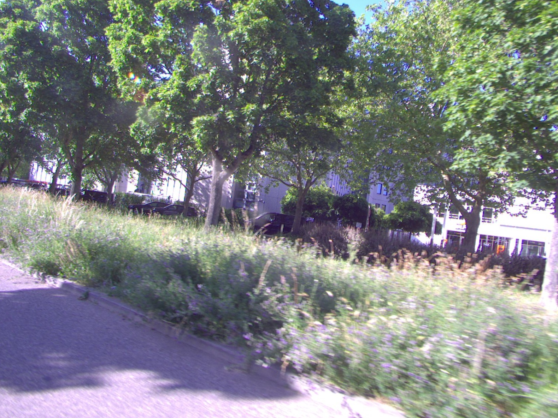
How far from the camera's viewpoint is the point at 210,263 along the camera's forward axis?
5205mm

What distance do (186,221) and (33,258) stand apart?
81.7 feet

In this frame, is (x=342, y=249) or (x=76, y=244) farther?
(x=342, y=249)

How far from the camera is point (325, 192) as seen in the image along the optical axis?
122 ft

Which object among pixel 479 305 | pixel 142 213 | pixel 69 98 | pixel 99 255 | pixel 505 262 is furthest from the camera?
pixel 142 213

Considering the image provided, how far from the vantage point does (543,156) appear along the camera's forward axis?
822cm

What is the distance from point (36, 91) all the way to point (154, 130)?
18.6ft

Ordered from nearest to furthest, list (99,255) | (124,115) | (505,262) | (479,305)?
(479,305)
(99,255)
(505,262)
(124,115)

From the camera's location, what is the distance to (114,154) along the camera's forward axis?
2448 cm

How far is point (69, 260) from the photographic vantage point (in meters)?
5.79

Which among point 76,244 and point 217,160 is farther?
point 217,160

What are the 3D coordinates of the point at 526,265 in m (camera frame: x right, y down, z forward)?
(10.67, 2.35, 14.36)

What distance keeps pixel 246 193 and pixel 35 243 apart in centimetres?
3875

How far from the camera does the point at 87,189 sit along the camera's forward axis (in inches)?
2716

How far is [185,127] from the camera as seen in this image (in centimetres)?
1134

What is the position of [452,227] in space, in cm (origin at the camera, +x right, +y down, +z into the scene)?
(2101, 221, 4085)

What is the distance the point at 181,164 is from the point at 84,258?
25.3m

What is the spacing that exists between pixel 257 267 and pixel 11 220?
21.9 feet

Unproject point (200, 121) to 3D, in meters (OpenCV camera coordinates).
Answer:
(-2.27, -2.43, 10.38)

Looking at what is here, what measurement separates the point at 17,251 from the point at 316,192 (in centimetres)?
2515

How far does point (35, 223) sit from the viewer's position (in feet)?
23.7

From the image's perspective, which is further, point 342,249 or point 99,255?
point 342,249

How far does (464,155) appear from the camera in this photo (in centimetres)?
1038
